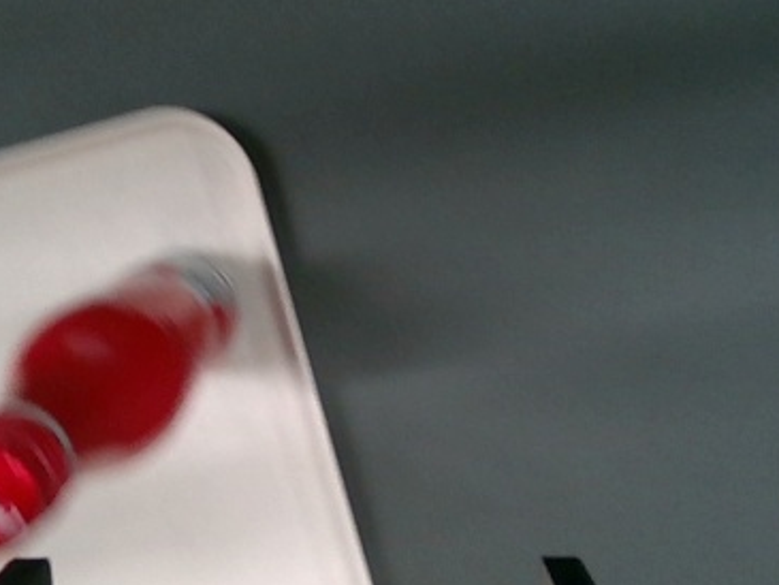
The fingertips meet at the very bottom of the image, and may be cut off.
**The small red-capped coke bottle: left or right of the hand?**
left

**How far does the hand have to reach forward to get level with the small red-capped coke bottle?**
approximately 7 cm

